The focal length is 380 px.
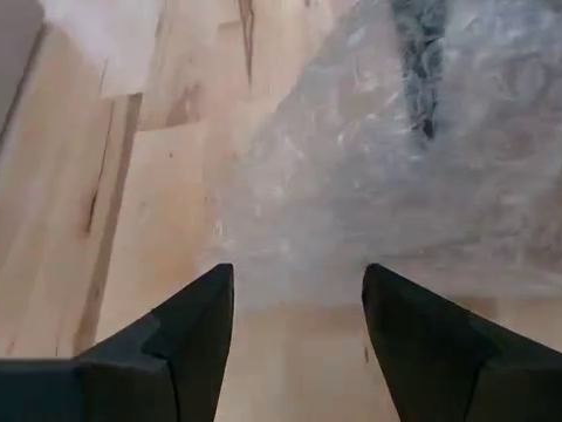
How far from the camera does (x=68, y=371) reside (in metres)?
0.033

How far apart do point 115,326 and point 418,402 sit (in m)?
0.132

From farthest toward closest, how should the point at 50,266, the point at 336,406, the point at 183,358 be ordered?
1. the point at 50,266
2. the point at 336,406
3. the point at 183,358

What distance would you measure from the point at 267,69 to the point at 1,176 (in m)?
0.165

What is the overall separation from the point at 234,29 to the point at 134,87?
0.070m

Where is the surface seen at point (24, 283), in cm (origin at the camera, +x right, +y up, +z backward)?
(-12.7, -3.5, -18.1)

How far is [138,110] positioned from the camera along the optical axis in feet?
0.706

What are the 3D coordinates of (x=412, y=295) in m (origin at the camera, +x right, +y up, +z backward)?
(0.029, -0.018, -0.083)

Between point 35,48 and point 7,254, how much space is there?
15.6 cm

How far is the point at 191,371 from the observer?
2.46 inches

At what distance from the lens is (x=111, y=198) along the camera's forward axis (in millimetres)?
192

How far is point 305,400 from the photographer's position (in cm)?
13.4

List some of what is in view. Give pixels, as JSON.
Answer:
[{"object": "bubble wrap", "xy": [361, 264]}]

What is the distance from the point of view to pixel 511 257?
0.133 meters

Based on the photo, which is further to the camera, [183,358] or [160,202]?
[160,202]

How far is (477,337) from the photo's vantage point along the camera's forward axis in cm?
6.5

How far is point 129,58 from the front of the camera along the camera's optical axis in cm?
23.6

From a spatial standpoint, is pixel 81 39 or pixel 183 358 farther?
pixel 81 39
